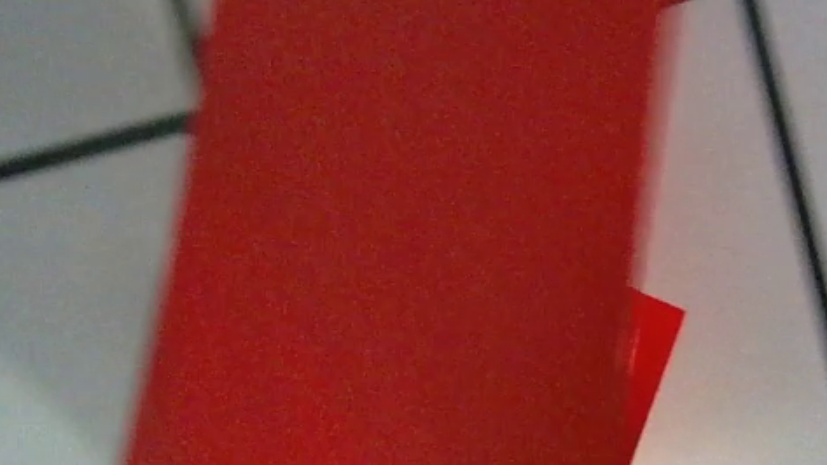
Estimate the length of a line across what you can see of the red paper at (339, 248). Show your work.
Actual span ≈ 8.1 cm
Opposite edges: (183, 219), (624, 303)
Span in the image = √((624 − 183)² + (303 − 219)²) = 449 px
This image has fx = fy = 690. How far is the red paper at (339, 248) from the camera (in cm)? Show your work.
Depth = focal length × actual span / span in the image = 690 × 8.1 / 449 = 12.4 cm
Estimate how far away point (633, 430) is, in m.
0.127
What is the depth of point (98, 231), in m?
0.126
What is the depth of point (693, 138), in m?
0.126
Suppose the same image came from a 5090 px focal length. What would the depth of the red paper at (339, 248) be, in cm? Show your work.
Depth = focal length × actual span / span in the image = 5090 × 8.1 / 449 = 91.8 cm
